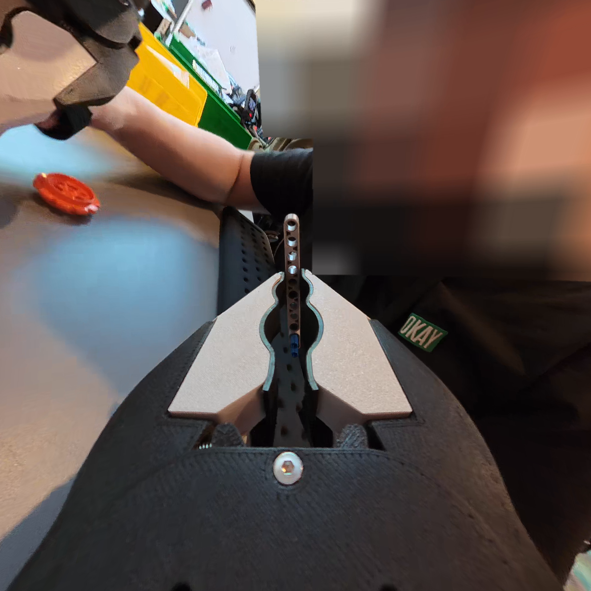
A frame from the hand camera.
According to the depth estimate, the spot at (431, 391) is 6.9 cm from the camera.
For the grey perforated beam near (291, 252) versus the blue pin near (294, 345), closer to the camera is the grey perforated beam.
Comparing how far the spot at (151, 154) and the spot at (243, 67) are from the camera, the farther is the spot at (243, 67).
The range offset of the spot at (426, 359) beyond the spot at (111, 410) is 12.0 cm.
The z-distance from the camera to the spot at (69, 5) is 12.5 cm.
